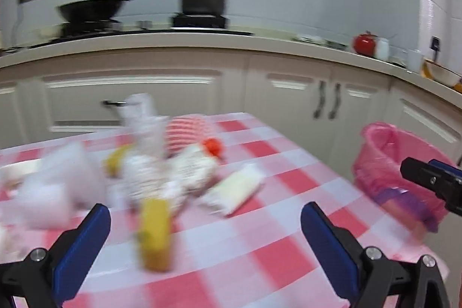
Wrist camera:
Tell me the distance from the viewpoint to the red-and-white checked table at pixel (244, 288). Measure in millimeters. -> around 187 mm
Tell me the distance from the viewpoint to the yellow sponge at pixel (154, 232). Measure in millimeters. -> around 186 mm
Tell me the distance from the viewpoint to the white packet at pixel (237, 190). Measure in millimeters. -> around 288 mm
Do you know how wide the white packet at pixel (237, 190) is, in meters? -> around 0.043 m
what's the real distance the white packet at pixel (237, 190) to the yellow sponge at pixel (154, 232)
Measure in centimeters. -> around 13.3 cm
